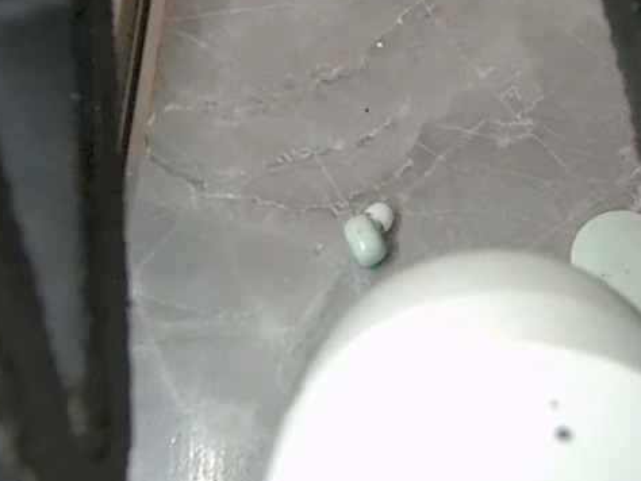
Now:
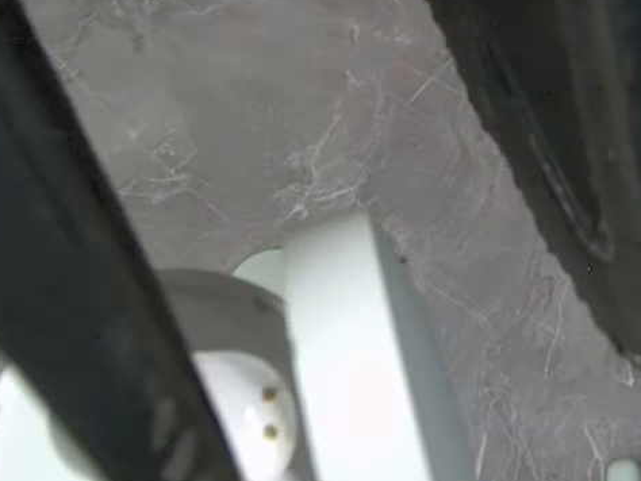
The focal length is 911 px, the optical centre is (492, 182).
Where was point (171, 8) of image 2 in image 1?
out of view
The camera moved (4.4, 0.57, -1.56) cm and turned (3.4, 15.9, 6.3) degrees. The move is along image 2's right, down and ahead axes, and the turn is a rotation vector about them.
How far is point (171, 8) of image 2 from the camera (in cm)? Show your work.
Same point in image 1: out of view, so can't triangulate
Estimated depth ~ 47.3 cm
